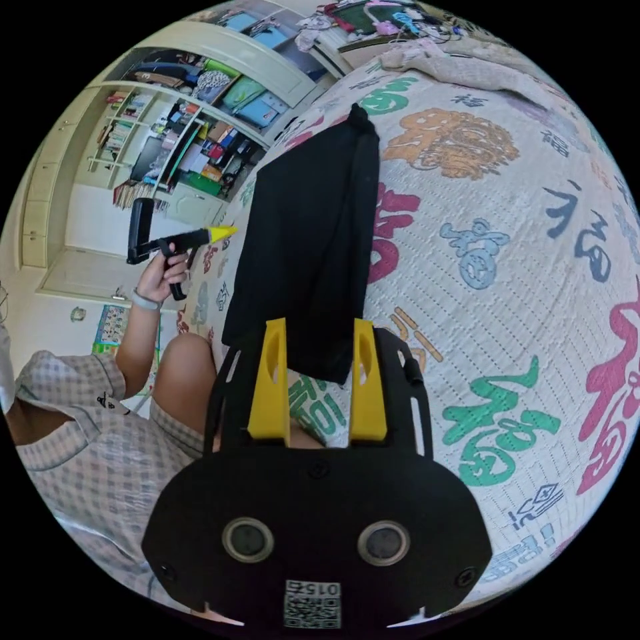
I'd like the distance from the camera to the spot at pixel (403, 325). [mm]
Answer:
193 millimeters
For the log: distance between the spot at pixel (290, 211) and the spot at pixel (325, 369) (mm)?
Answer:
277 millimeters
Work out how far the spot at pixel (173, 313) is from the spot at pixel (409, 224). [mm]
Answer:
2783 millimeters
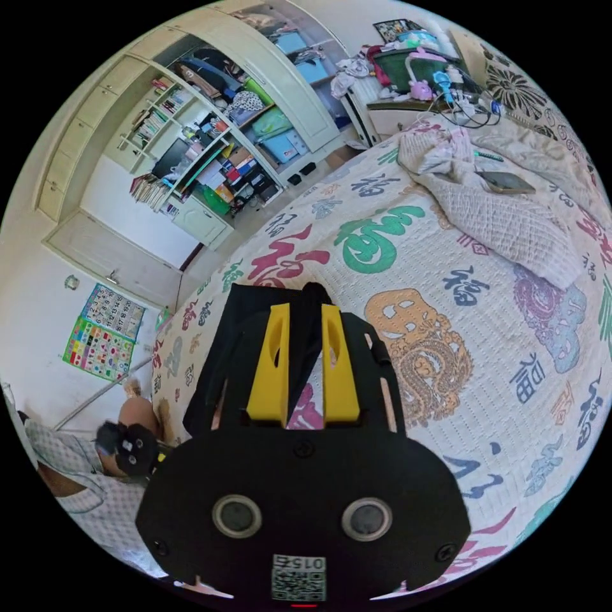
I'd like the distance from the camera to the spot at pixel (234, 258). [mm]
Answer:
649 millimeters
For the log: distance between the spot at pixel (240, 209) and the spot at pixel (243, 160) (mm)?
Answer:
988 millimeters
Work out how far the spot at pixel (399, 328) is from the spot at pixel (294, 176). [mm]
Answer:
2345 millimeters
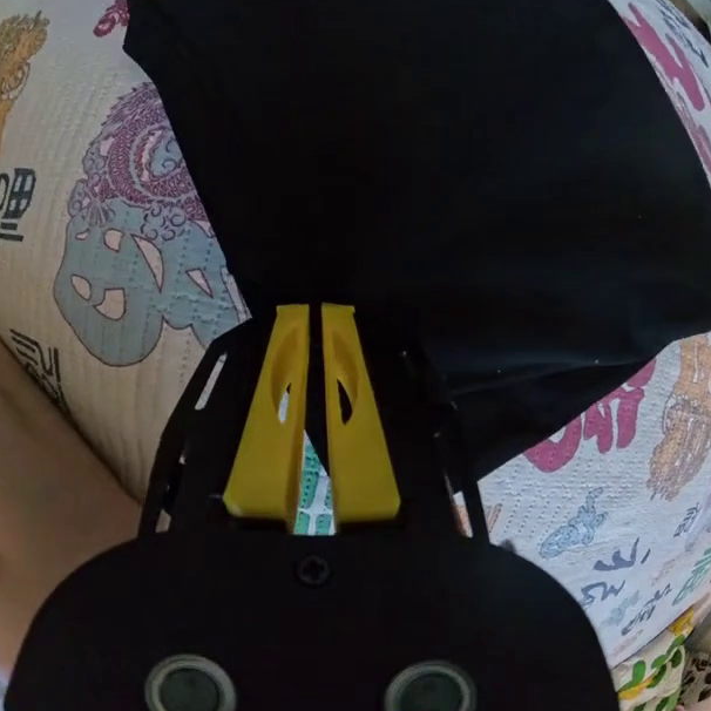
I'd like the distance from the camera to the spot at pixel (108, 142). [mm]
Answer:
156 millimeters
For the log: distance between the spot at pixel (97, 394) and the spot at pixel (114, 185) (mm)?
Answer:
149 millimeters
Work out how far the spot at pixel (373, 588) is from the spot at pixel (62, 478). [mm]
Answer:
239 millimeters
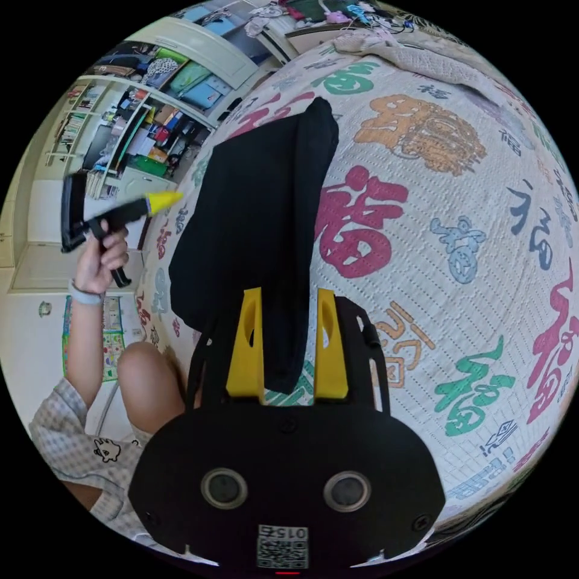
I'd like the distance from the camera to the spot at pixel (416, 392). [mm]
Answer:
147 millimeters
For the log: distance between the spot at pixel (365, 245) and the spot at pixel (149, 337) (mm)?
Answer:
855 millimeters
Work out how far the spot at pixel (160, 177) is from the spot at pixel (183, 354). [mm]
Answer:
2359 millimeters
